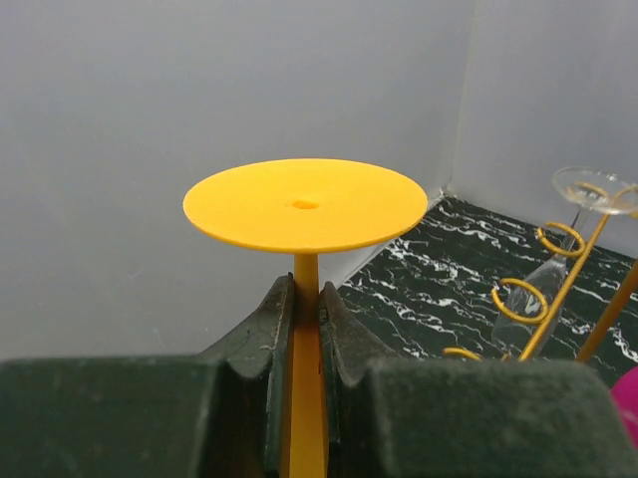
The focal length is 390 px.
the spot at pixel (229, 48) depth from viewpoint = 45 centimeters.
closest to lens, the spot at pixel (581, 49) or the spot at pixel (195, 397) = The spot at pixel (195, 397).
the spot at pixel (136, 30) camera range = 38 centimeters.
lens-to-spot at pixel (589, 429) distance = 3 centimeters.
